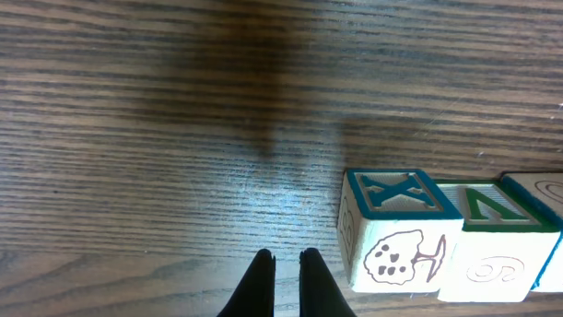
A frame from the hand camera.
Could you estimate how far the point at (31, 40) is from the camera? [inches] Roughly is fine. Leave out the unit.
4
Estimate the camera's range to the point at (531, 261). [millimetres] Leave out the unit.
90
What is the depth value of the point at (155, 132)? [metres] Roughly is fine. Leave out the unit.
0.10
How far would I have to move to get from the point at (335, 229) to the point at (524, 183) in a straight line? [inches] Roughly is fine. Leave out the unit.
3
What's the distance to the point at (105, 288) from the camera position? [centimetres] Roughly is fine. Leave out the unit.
14
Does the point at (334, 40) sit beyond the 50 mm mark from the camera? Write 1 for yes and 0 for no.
1
